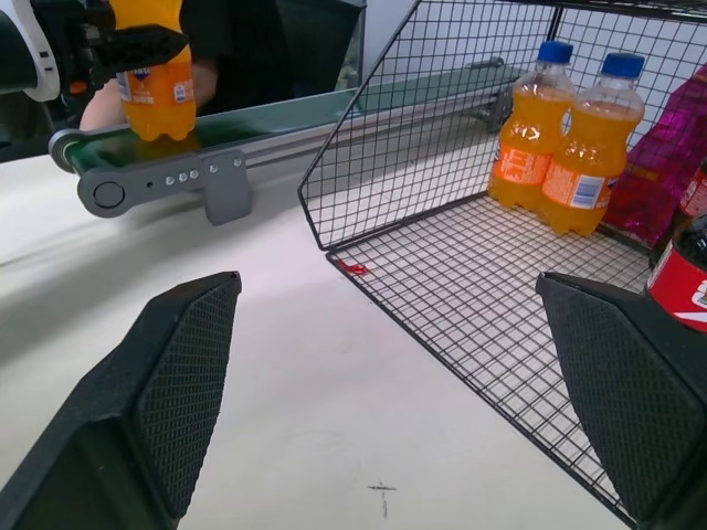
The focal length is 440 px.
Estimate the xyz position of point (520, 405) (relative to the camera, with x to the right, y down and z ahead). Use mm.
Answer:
(109, 89, 273)

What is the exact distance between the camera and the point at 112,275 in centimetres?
35.7

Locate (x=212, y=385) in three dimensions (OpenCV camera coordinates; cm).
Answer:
(-2.6, 2.3, 8.3)

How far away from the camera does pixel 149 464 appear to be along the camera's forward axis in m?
0.060

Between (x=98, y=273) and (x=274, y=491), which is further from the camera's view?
(x=98, y=273)

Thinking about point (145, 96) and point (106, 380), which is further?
point (145, 96)

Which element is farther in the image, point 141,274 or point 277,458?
point 141,274

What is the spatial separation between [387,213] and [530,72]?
0.641ft

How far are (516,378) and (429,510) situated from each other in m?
0.112

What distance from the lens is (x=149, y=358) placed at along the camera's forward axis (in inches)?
2.48

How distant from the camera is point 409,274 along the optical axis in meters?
0.375

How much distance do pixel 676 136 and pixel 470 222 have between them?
21.1 cm

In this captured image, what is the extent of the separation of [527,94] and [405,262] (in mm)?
202

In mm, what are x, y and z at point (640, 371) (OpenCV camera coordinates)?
(45, 16, 66)

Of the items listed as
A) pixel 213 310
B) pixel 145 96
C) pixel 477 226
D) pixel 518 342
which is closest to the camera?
pixel 213 310

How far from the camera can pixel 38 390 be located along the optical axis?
0.266 metres

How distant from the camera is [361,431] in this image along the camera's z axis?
0.830 ft

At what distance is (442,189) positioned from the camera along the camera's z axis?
0.503m

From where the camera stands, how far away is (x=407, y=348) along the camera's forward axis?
308 millimetres

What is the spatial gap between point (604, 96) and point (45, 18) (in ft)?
1.387

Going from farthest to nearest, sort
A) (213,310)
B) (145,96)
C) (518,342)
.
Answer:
(145,96) → (518,342) → (213,310)

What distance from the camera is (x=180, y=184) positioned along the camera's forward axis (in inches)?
14.96

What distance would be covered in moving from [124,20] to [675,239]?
0.398 meters
